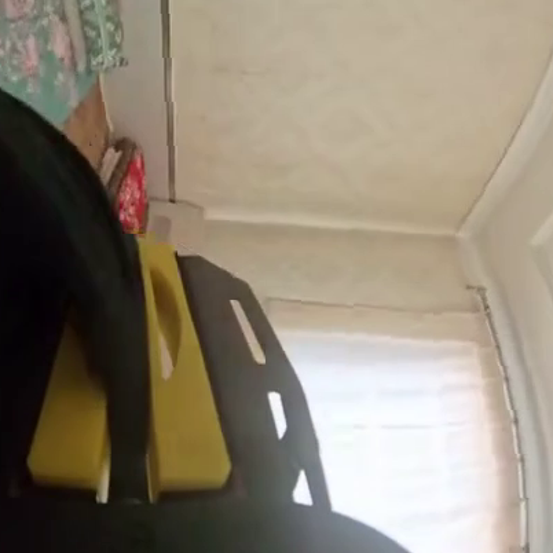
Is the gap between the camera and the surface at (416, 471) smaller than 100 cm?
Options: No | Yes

No

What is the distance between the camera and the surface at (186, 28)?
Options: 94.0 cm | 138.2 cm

138.2 cm

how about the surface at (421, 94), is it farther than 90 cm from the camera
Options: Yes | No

Yes

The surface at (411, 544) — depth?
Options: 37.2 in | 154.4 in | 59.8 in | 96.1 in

59.8 in

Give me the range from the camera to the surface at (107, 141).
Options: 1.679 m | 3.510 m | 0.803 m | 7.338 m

1.679 m

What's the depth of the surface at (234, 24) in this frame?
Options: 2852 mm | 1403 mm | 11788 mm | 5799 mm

1403 mm

